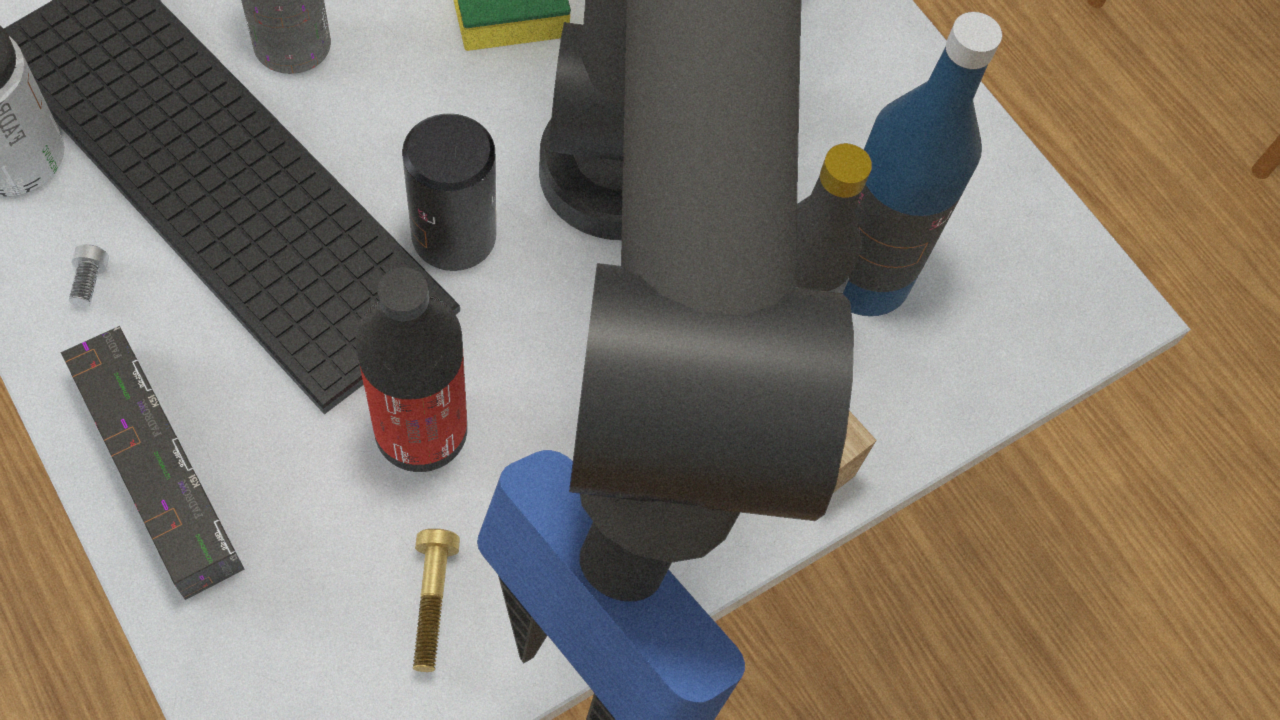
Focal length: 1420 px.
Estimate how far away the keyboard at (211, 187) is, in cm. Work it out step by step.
Physical size ≈ 13.2 cm
Opposite edges: (160, 235), (281, 124)
Apparent size = √((281 - 160)² + (235 - 124)²) = 164 px
Distance = focal length · physical size / apparent size = 1420 · 13.2 / 164 = 114.3 cm
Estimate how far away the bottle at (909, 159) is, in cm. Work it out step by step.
Physical size ≈ 7.3 cm
Opposite edges: (868, 138), (965, 187)
Apparent size = √((965 - 868)² + (187 - 138)²) = 109 px
Distance = focal length · physical size / apparent size = 1420 · 7.3 / 109 = 95.1 cm
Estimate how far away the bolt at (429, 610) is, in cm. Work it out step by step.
Physical size ≈ 9.6 cm
Opposite edges: (423, 671), (439, 529)
Apparent size = √((439 - 423)² + (671 - 529)²) = 143 px
Distance = focal length · physical size / apparent size = 1420 · 9.6 / 143 = 95.3 cm
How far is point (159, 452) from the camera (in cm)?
98.0
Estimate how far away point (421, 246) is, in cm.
108.5
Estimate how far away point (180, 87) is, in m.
1.140
